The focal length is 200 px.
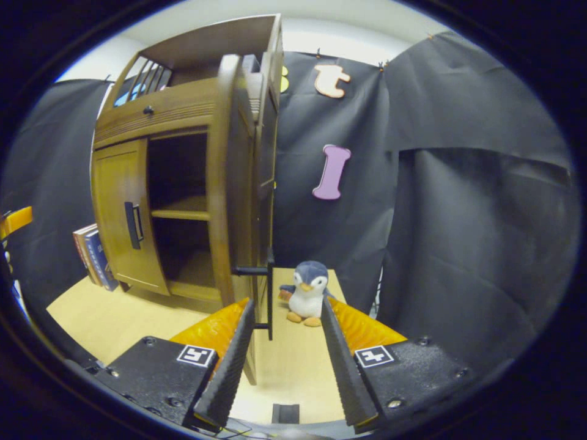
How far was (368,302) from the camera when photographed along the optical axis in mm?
1110

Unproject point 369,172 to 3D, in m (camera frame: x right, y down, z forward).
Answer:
(0.397, -0.283, 0.947)

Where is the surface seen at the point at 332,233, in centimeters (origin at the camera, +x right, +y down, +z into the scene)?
(21.6, 8.1, 105.2)

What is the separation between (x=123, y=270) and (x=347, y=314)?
71.3 centimetres

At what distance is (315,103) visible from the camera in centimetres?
85.6

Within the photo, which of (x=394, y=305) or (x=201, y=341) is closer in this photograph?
(x=201, y=341)

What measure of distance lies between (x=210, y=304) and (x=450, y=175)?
976mm

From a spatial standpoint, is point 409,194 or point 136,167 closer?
point 136,167

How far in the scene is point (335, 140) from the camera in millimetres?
914

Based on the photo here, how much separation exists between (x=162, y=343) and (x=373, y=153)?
3.585ft

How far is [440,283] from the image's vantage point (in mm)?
482

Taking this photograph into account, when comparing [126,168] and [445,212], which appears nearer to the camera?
[126,168]

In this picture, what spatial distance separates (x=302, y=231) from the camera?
1.060 metres

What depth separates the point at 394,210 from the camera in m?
0.916

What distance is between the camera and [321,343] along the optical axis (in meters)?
0.454

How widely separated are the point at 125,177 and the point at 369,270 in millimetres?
1216

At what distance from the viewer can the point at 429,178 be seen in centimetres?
58.7
